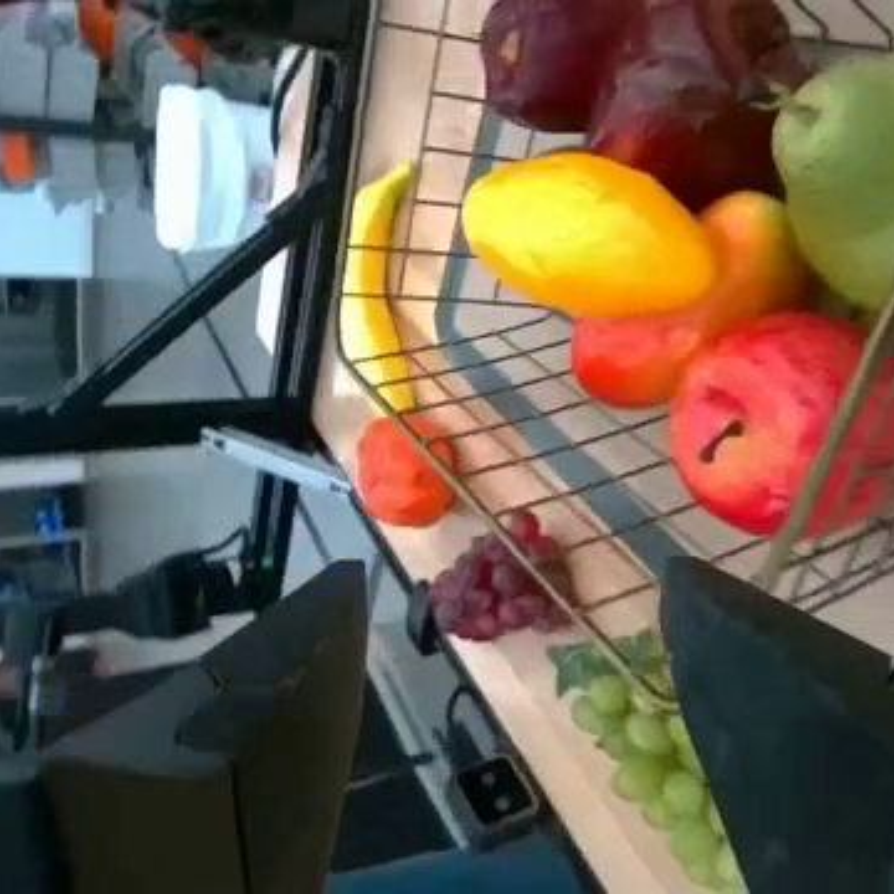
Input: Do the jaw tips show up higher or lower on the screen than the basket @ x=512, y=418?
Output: lower
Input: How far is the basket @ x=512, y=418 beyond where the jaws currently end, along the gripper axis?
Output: 381 millimeters
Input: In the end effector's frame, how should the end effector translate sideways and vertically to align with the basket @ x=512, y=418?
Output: right by 37 millimeters; down by 101 millimeters
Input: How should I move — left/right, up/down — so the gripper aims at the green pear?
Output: right by 101 millimeters; up by 62 millimeters
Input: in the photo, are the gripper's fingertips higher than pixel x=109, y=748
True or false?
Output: true
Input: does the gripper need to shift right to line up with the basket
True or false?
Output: true
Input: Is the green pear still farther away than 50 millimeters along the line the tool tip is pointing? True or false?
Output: true
